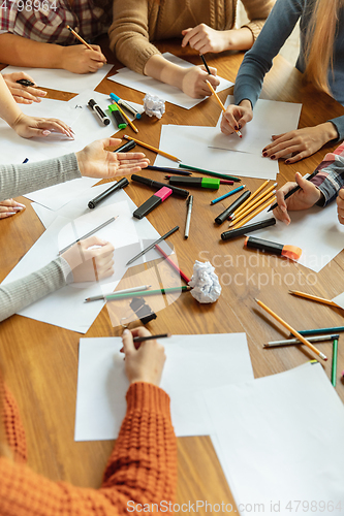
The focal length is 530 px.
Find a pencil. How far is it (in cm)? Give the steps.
Position in the image: (291, 330)
Endpoints: (255, 299), (326, 359)
Apparent span = √((326 − 255)² + (359 − 299)²) = 93 px
Physical span ≈ 16.9 cm
Depth = focal length × physical span / apparent span = 530 × 16.9 / 93 = 96.3 cm
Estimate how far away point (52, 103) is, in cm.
146.1
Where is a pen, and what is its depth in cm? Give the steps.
Position in the image: (118, 292)
Endpoints: (85, 300), (151, 285)
Apparent span = √((151 − 85)² + (300 − 285)²) = 68 px
Physical span ≈ 13.0 cm
Depth = focal length × physical span / apparent span = 530 × 13.0 / 68 = 101.3 cm
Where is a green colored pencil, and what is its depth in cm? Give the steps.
Position in the image: (148, 293)
Endpoints: (106, 297), (190, 288)
Apparent span = √((190 − 106)² + (297 − 288)²) = 84 px
Physical span ≈ 16.1 cm
Depth = focal length × physical span / apparent span = 530 × 16.1 / 84 = 101.6 cm
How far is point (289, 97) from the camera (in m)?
1.51
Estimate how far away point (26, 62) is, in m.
1.59
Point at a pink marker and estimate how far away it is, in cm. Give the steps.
Position in the image: (152, 202)
Endpoints: (135, 217), (169, 188)
Apparent span = √((169 − 135)² + (217 − 188)²) = 45 px
Physical span ≈ 9.9 cm
Depth = focal length × physical span / apparent span = 530 × 9.9 / 45 = 116.6 cm
